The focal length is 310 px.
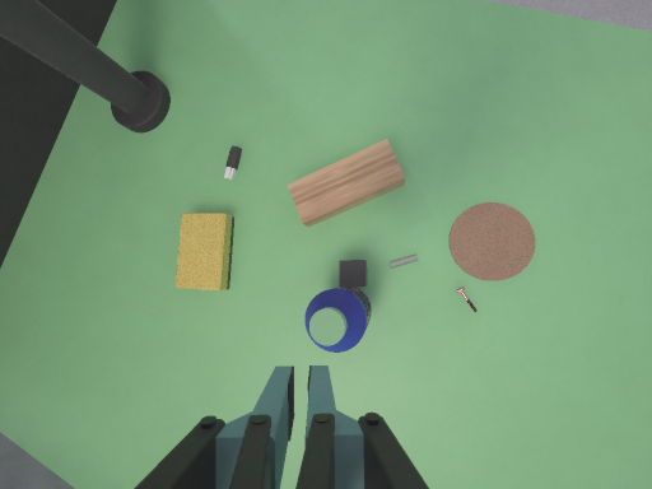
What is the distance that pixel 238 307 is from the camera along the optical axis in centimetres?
41.0

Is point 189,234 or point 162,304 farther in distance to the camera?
point 162,304

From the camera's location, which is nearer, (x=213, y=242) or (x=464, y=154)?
(x=464, y=154)

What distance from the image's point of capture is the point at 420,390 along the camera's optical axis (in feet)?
1.167

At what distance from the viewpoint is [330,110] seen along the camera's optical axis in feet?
1.355

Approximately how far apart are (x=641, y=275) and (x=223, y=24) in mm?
623

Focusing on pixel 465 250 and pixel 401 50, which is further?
pixel 401 50

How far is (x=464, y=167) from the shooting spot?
0.371 metres

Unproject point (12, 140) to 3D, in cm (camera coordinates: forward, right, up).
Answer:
(45.1, -46.2, 15.3)

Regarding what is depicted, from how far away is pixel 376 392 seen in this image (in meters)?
0.365

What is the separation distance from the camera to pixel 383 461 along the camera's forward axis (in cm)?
7.4

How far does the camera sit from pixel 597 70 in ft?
1.159

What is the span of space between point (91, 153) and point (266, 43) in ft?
1.063

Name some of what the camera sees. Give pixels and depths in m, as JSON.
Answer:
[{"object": "bottle", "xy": [334, 321], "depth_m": 0.252}, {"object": "block", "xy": [347, 184], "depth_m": 0.368}, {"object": "bolt", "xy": [461, 290], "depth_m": 0.349}, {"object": "cube", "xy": [353, 273], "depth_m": 0.354}, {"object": "plug", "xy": [233, 162], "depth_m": 0.420}, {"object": "coaster", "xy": [492, 241], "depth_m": 0.353}]

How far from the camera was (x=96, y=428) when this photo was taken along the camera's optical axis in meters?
0.434

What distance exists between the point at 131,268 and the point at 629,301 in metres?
0.619

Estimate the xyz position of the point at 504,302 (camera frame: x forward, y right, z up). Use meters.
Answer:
(0.348, 0.203, -0.066)

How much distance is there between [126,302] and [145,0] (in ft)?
1.576
